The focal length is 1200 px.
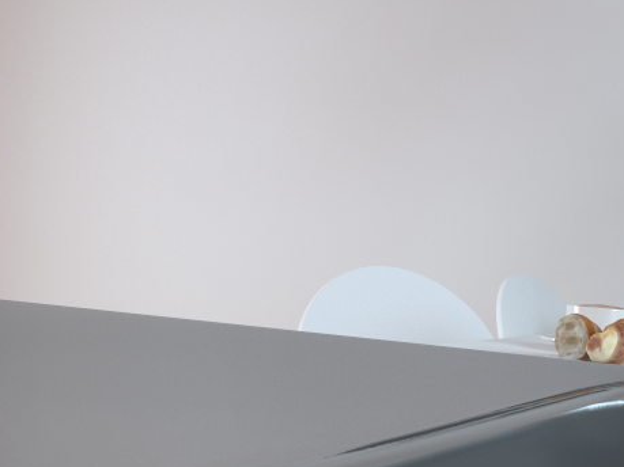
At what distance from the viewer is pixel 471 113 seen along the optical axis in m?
2.81

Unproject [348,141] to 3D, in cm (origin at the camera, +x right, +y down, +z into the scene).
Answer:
(9, -23, 296)

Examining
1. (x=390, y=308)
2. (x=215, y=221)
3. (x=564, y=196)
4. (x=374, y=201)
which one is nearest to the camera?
(x=390, y=308)

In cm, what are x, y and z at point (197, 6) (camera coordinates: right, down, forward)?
(-30, -61, 319)

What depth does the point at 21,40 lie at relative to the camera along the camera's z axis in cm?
348

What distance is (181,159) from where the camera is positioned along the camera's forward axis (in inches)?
126

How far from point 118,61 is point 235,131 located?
0.44 meters

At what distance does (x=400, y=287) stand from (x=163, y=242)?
137 centimetres

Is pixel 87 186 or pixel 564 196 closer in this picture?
pixel 564 196

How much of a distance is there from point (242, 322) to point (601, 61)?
43.3 inches

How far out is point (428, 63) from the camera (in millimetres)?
2870

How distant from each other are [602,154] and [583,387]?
2.55 meters

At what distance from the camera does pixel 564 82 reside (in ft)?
8.89

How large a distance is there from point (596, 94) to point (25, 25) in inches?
66.7

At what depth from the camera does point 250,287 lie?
10.1ft

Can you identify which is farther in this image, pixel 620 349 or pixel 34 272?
pixel 34 272

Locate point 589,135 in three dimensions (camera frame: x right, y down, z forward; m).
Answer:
(0.62, -0.22, 2.68)

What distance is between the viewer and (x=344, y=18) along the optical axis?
9.78 ft

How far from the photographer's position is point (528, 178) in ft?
8.99

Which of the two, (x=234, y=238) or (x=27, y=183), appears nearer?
(x=234, y=238)

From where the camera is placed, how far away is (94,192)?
332cm

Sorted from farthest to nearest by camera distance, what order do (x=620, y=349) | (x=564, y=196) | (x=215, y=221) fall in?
(x=215, y=221)
(x=564, y=196)
(x=620, y=349)

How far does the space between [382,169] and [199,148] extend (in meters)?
0.54
